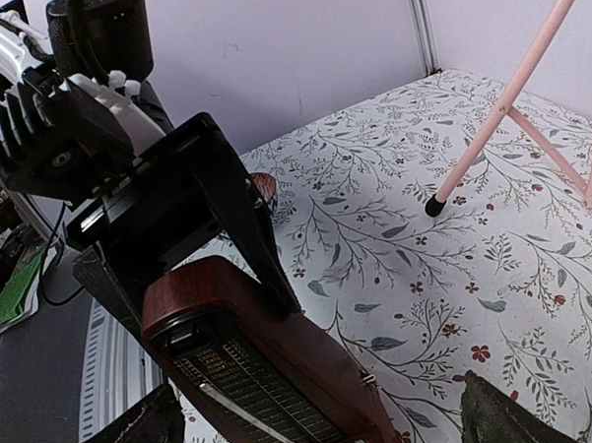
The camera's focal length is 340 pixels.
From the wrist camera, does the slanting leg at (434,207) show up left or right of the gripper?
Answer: right
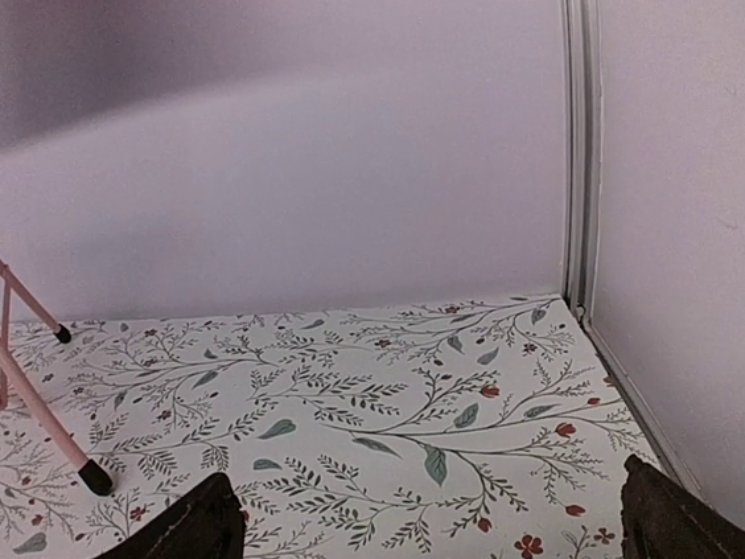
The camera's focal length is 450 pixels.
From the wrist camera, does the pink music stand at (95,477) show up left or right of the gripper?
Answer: left
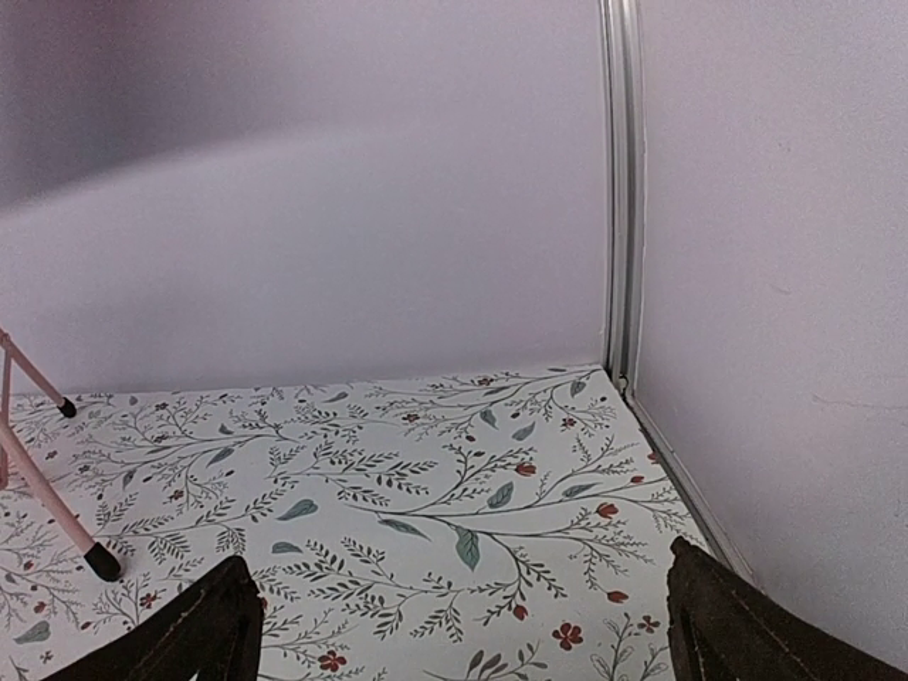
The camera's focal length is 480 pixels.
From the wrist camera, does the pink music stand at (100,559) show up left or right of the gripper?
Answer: left
